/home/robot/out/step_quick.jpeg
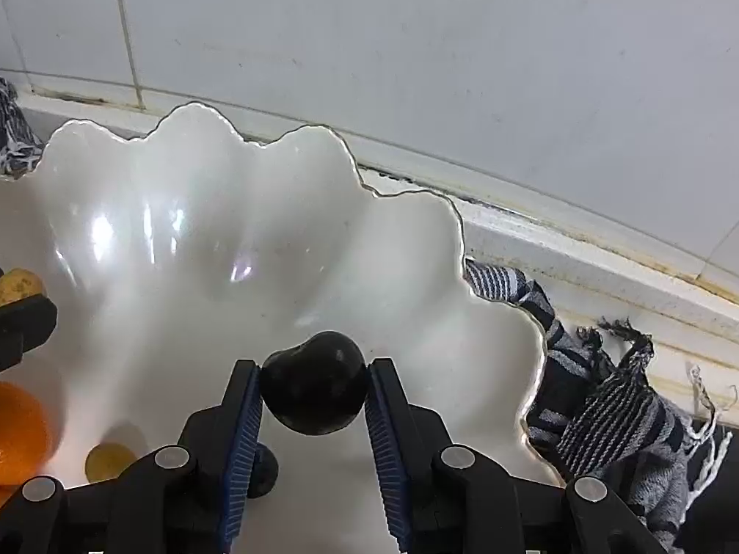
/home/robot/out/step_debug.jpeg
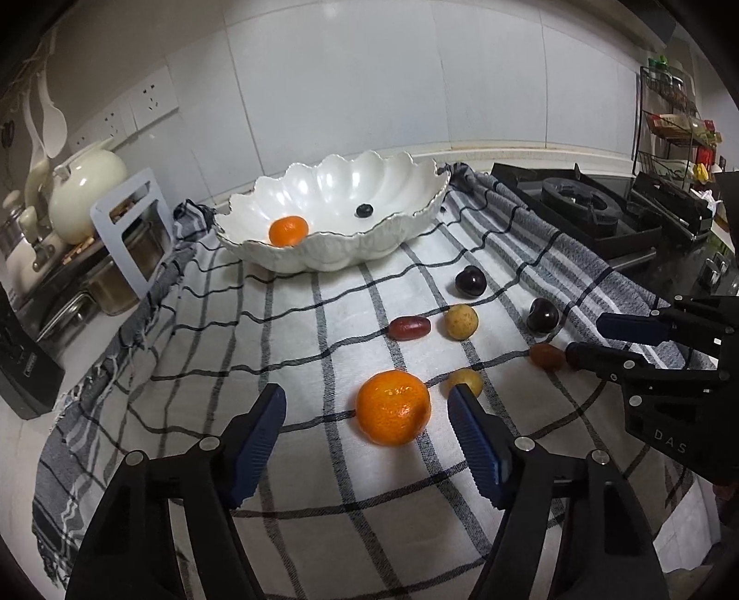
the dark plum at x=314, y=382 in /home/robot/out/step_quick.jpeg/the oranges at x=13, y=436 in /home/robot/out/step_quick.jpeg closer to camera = the dark plum
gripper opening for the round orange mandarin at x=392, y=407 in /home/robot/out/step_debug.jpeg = 4.2 cm
